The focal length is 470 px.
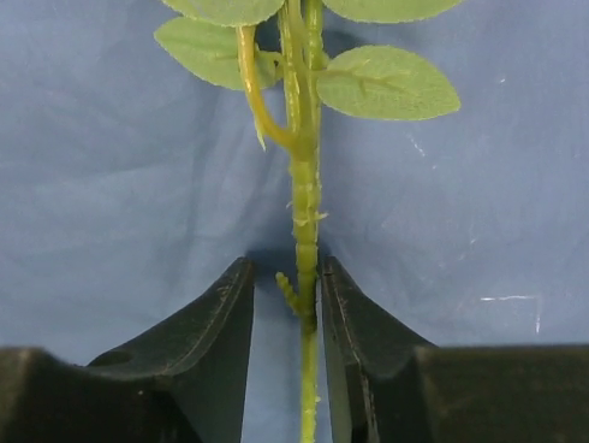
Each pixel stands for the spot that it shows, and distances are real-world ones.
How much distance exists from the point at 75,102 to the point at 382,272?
10.4 cm

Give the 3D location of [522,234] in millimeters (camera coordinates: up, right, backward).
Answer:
(-4, 71, -144)

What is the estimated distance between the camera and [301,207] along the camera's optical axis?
0.130 metres

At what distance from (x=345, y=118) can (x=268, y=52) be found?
0.032m

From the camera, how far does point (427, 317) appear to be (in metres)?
0.159

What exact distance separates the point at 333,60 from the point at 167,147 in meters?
0.056

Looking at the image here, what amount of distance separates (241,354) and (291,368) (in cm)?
5.8

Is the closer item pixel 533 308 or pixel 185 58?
pixel 185 58

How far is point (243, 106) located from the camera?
13.0 cm

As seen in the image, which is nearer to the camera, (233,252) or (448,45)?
(448,45)

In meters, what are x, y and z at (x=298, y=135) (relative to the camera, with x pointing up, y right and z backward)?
(0.021, 0.001, -0.116)

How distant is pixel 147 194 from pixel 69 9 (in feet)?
0.175

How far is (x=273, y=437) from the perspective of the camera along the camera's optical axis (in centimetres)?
18.6

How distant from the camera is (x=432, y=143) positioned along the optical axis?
0.436 feet

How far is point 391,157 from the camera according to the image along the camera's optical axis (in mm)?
135

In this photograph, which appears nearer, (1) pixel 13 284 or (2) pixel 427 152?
(2) pixel 427 152

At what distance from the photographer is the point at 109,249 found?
0.151 metres

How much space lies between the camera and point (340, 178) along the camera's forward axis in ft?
0.454

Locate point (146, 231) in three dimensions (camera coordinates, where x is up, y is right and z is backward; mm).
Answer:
(-3, -46, -148)

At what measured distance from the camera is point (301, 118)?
0.374ft

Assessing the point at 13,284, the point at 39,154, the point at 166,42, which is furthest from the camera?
the point at 13,284

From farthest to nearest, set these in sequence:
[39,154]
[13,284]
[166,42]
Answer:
[13,284] > [39,154] > [166,42]
